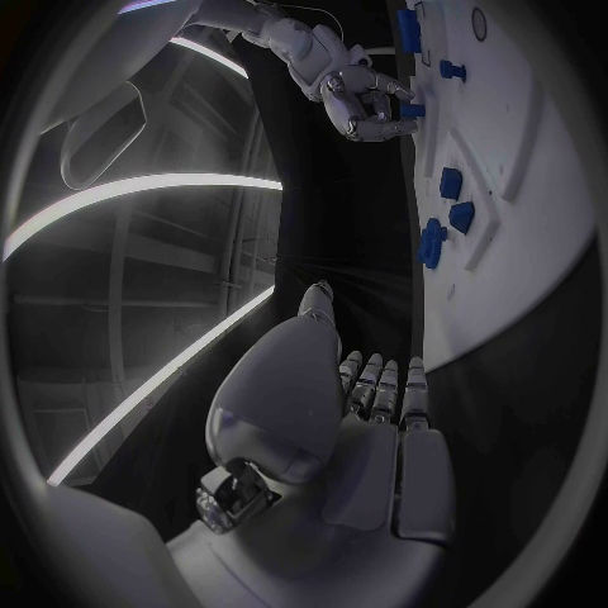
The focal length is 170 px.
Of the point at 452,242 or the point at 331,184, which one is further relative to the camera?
the point at 331,184

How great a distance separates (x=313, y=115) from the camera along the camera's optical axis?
3.052 feet

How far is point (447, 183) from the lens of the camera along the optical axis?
0.103 m

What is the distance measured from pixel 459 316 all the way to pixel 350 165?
132.3 centimetres

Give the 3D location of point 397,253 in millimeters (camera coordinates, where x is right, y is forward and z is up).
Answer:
(633, 1078, 281)

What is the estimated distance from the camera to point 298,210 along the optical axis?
1477mm

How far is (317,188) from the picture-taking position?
4.459 ft

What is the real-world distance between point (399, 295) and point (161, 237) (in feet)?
7.943

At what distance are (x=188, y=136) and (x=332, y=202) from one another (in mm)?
2069

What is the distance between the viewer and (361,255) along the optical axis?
3.969ft

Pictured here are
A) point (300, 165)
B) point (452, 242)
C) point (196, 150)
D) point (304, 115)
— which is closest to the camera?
point (452, 242)

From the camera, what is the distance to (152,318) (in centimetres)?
156.4

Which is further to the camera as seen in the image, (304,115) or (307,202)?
(307,202)

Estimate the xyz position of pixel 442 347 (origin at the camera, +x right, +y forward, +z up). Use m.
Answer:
(0.150, 0.151, -0.038)

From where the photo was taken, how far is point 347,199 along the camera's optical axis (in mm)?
1227

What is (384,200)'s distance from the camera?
1.082 metres

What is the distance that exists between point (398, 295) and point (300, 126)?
1.207m
